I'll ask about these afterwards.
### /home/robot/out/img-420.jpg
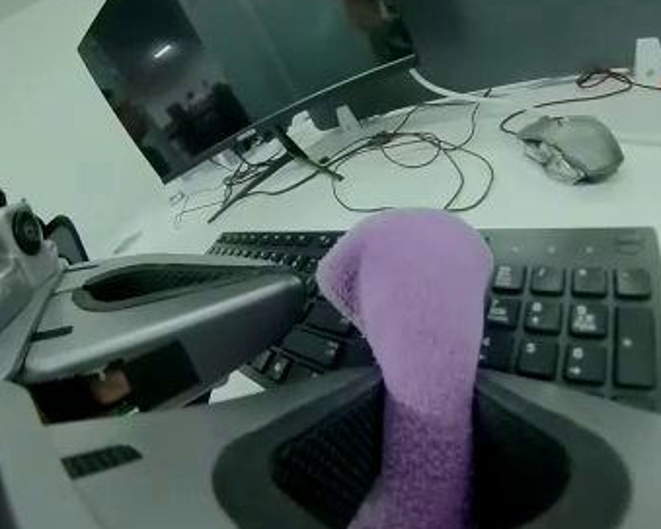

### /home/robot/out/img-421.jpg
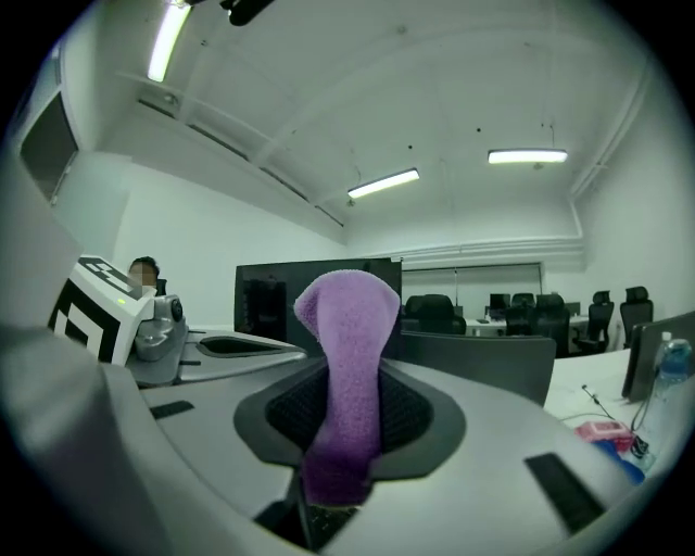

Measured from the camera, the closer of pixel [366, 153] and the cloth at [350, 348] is the cloth at [350, 348].
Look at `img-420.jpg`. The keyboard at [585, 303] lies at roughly 9 cm from the camera.
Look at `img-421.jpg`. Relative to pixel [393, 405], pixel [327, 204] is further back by 381 cm.
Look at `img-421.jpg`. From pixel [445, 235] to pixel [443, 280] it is 94 cm.
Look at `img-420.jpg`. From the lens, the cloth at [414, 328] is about 9 cm away.
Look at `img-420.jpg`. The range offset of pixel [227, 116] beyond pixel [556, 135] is 31 cm.
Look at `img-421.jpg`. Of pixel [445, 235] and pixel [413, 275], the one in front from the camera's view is pixel [445, 235].
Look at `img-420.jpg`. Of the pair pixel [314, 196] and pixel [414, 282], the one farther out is pixel [314, 196].
